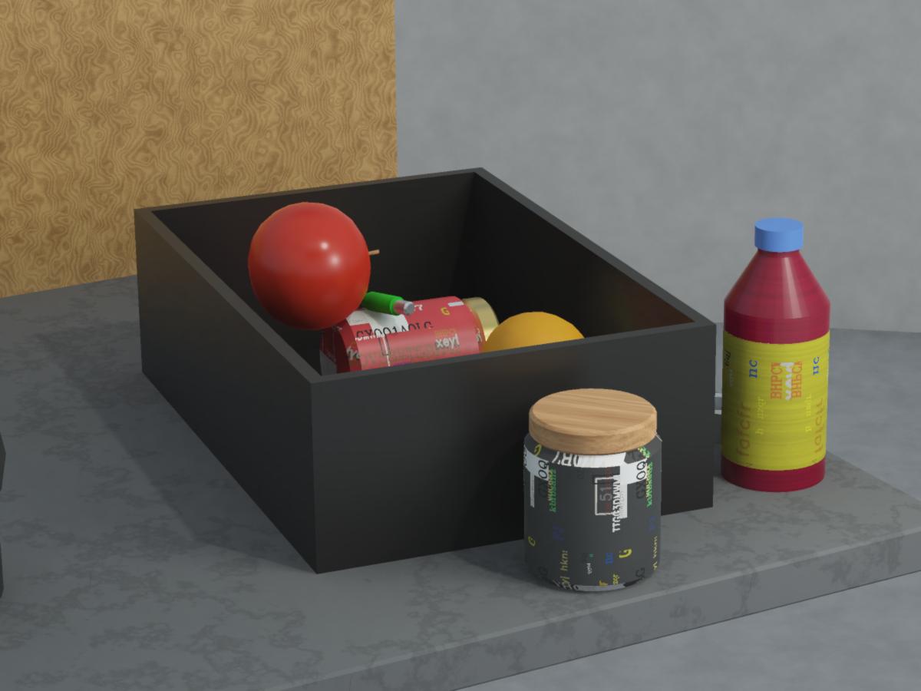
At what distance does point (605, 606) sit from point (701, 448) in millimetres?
161

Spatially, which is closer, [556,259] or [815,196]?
[556,259]

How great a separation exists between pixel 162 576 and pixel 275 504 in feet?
0.317

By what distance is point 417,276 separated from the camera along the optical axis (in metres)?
2.071

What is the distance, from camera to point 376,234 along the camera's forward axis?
2.049m

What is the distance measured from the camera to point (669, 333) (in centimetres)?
173.0

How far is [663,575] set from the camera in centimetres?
168.3

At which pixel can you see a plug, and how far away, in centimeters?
(387, 304), 187.6 centimeters

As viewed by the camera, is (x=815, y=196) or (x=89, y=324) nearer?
(x=89, y=324)

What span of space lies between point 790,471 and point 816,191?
2542 mm

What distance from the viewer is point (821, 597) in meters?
3.440

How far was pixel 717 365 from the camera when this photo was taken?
4.213 meters

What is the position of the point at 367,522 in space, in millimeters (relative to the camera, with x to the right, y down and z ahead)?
(-55, 105, 1693)

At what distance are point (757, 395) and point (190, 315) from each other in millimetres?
378

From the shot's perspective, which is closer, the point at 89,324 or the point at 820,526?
the point at 820,526

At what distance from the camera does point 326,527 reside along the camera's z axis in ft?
5.523

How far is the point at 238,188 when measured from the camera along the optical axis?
2.309m

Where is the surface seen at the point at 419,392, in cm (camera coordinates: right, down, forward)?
(-2.4, 2.8, 167.9)
